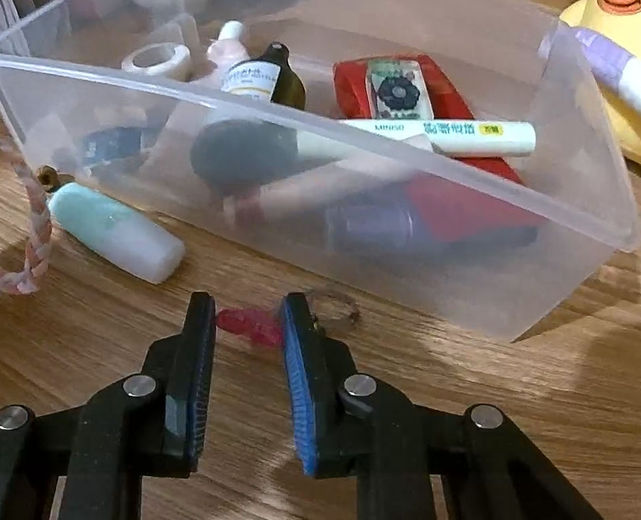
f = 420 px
[request] Locate a mint-and-white tube and estimate the distance from the camera (m). If something is missing from the image, reply "can't see it".
[reply] 116,233, 0.15 m
[request] Let me check the distance from the spot at pixel 145,52 to the spot at pixel 118,5.
[reply] about 0.03 m
[request] Give a pixel on the small pink charm, and its distance along the optical axis in m. If something is missing from the image, reply "can't see it".
[reply] 251,327, 0.13 m
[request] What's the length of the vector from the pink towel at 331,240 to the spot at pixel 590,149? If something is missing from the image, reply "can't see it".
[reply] can't see it
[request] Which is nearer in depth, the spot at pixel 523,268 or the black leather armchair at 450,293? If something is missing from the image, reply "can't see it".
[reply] can't see it
